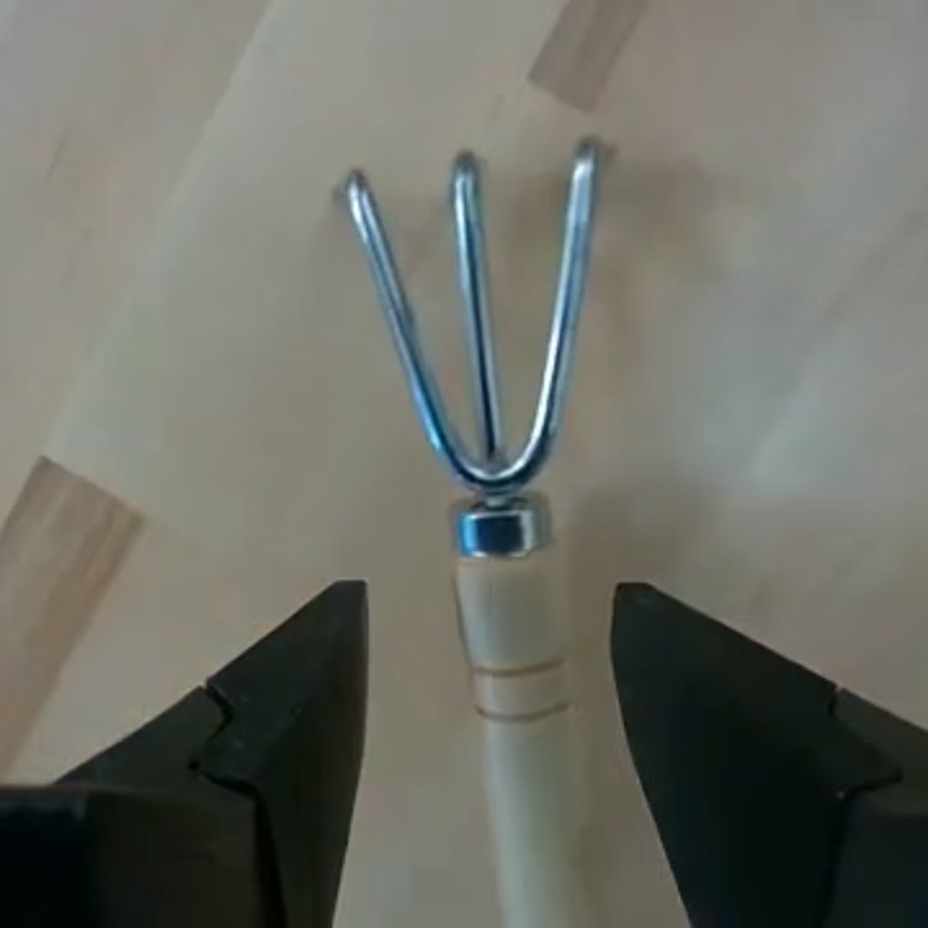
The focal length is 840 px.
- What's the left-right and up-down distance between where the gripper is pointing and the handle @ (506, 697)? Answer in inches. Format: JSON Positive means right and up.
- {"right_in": 0.1, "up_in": -0.7}
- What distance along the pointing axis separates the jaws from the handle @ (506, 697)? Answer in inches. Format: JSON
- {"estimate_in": 0.3}
